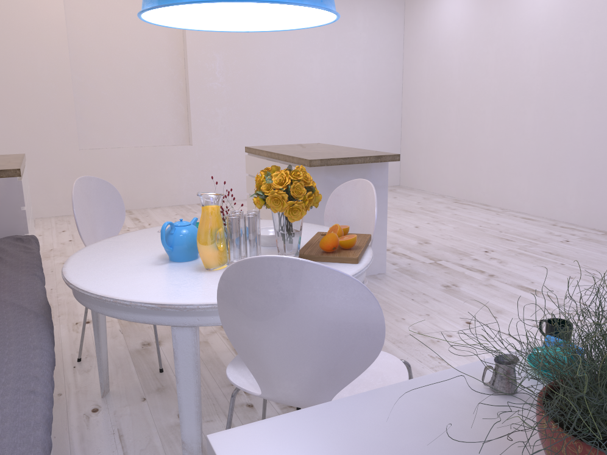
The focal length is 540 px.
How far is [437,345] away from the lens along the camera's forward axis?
105 inches

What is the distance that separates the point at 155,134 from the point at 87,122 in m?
0.73

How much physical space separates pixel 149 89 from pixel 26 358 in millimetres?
5095

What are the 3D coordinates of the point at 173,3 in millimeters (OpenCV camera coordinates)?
(-312, -538, 1302)

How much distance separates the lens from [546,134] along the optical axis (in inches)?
211

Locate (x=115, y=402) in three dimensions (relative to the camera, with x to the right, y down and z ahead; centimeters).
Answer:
(-76, 71, 220)

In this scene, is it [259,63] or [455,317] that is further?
[259,63]

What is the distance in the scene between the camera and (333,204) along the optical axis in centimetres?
255

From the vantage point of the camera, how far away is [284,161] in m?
3.57

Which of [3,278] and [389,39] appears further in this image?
[389,39]

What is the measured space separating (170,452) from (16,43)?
4.99 m

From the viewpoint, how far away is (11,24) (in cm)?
534

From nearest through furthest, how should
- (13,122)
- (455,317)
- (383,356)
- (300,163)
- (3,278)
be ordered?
(383,356), (3,278), (455,317), (300,163), (13,122)

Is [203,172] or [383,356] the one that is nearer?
[383,356]

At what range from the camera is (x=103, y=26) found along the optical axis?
19.1ft

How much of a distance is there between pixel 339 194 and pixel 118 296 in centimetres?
122

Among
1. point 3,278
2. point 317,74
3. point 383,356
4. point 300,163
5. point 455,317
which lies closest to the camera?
point 383,356

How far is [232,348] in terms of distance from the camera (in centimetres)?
267

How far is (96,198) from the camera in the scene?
106 inches

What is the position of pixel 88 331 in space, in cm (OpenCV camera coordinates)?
(-114, 56, 289)

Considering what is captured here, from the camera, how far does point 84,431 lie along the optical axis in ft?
6.58

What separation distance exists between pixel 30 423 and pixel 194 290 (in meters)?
0.56

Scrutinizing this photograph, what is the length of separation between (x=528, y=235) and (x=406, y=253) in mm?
1289
